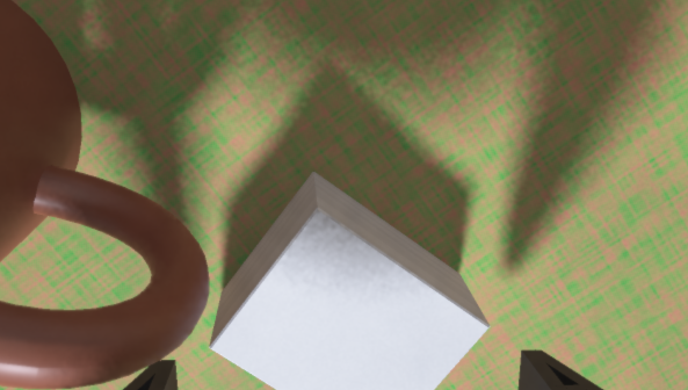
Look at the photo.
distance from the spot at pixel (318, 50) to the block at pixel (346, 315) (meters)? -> 0.058 m
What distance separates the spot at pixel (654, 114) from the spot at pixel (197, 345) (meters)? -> 0.122 m
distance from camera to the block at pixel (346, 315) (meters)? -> 0.138 m
